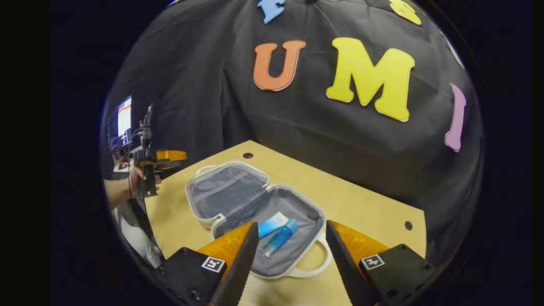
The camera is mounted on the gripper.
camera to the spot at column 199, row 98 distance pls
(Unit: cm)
76.3
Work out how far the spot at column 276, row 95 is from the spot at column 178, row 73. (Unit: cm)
59.3
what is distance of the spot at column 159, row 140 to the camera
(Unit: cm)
87.5
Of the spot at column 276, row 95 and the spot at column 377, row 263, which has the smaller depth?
spot at column 377, row 263
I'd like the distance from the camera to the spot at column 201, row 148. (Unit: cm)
88.5
